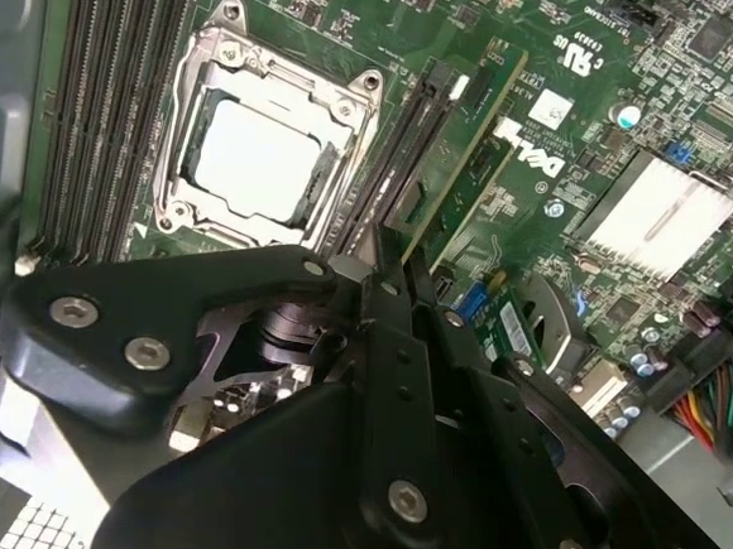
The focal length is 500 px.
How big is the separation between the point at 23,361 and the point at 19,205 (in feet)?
0.63

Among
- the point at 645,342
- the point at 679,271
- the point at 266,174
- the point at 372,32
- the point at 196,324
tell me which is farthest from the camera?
the point at 645,342

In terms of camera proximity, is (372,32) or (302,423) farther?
(372,32)

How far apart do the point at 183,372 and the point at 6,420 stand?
29 mm

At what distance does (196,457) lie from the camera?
0.216ft

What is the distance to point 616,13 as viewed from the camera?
0.18 metres

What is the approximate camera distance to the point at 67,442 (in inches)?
2.61

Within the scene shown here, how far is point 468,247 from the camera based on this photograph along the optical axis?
0.743 ft

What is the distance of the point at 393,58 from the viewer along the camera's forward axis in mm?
186

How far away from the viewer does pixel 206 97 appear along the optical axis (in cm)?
19.0

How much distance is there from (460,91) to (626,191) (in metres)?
0.08

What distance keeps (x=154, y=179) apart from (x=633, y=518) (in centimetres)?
20.3

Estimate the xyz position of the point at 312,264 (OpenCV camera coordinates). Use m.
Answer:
(-0.013, -0.002, 0.121)

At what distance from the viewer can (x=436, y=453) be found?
2.97 inches

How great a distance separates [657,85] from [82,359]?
0.21 meters

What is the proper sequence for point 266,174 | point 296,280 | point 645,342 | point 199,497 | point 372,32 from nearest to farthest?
point 199,497, point 296,280, point 372,32, point 266,174, point 645,342

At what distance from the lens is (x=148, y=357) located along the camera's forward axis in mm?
72

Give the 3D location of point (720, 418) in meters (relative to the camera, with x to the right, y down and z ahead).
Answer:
(0.155, 0.063, 0.220)

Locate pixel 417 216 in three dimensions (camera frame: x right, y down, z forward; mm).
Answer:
(17, -19, 166)

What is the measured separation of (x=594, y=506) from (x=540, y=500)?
1.24 inches

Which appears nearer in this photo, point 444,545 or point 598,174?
point 444,545

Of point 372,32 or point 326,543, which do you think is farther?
point 372,32

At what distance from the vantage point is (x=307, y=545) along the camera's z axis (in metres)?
0.06
